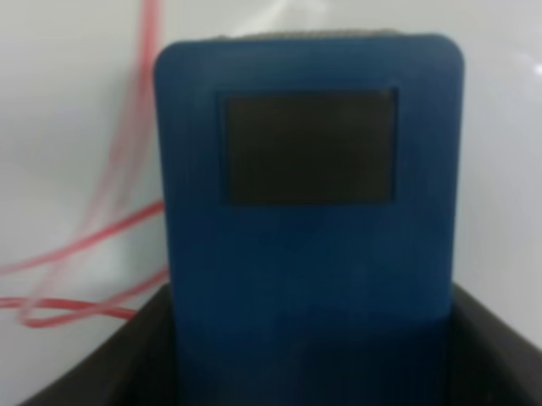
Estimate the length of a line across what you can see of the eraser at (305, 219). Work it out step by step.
True size ~ 5.0 cm
Edges: (166, 219), (454, 219)
Size in pixels = 454 - 166 = 288 px
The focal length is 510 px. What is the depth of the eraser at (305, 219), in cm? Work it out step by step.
Distance from the camera = focal length * true size / size in pixels = 510 * 5.0 / 288 = 8.9 cm
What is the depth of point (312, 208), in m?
0.088
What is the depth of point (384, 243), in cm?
9.0
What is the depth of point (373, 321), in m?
0.093
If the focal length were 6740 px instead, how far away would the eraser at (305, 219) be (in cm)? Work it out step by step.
Distance from the camera = focal length * true size / size in pixels = 6740 * 5.0 / 288 = 117.0 cm
